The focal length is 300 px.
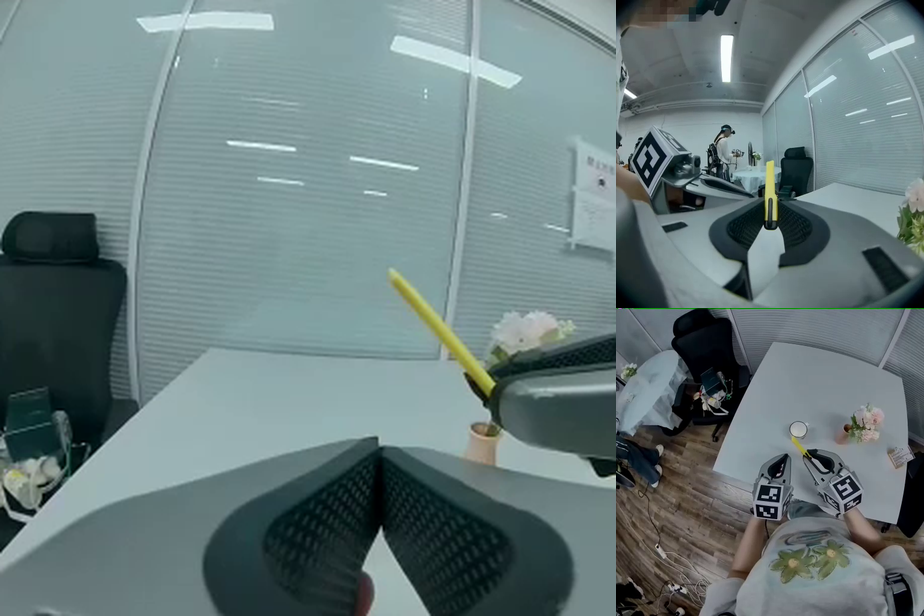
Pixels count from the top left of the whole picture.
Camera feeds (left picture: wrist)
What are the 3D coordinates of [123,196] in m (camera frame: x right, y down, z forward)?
(-0.653, -0.369, 0.991)

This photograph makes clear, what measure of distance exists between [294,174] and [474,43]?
89.1cm

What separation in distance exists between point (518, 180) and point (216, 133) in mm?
1104

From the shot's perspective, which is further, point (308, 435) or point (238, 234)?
point (238, 234)

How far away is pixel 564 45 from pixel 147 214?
189.1 cm

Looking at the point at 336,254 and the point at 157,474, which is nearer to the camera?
the point at 157,474

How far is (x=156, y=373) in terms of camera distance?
108.8 cm

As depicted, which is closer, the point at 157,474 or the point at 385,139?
the point at 157,474

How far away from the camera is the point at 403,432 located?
569 mm

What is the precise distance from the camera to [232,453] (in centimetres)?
49.8

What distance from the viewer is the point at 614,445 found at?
6.2cm

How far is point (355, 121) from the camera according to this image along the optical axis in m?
0.904

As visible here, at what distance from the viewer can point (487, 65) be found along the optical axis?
0.826 metres

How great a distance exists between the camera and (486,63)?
2.708ft

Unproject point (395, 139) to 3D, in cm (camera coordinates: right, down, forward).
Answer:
(27.4, -57.1, 90.4)

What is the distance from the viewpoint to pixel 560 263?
37.23 inches

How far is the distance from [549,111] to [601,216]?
52.5 cm
